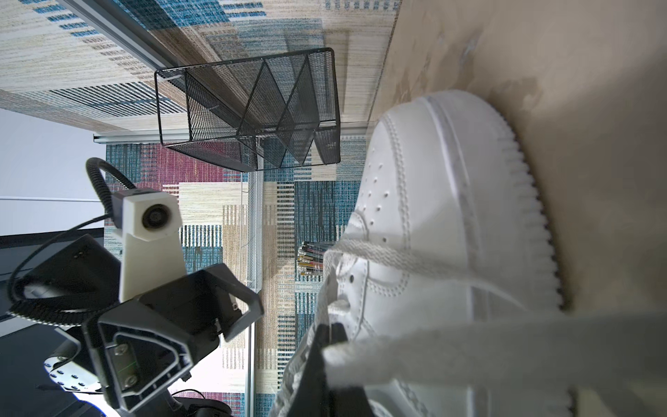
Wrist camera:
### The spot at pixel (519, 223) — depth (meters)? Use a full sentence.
The z-distance from the camera to the spot at pixel (519, 223) is 0.082 meters.

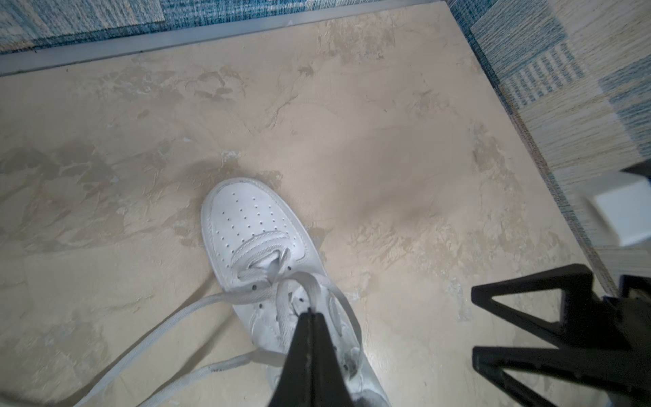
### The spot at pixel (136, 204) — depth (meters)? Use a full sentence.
The z-distance from the camera to the spot at pixel (136, 204) is 0.227 meters.

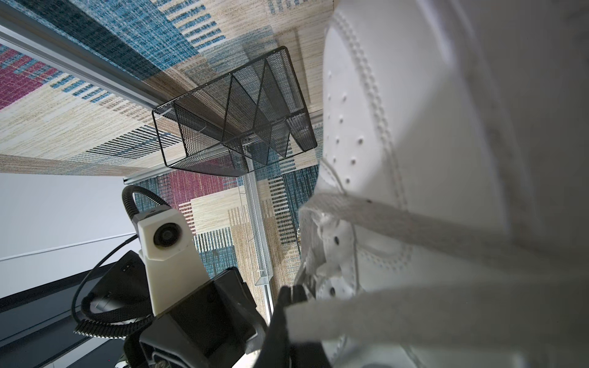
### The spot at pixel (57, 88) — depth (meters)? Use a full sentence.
The z-distance from the camera to the spot at pixel (57, 88) is 0.375 meters.

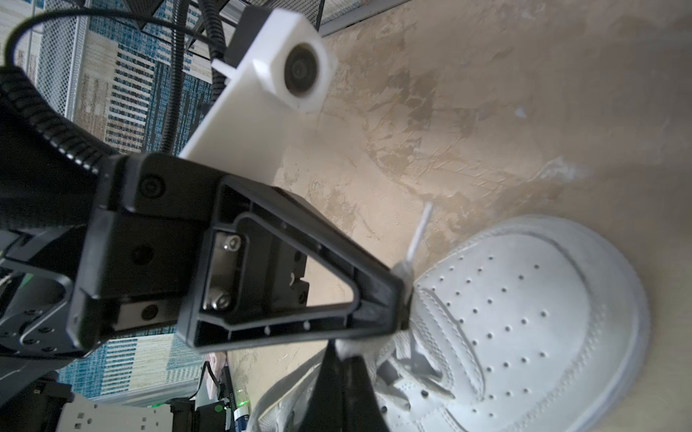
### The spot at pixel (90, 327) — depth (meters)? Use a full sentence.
The z-distance from the camera to the spot at pixel (90, 327) is 0.081 meters.

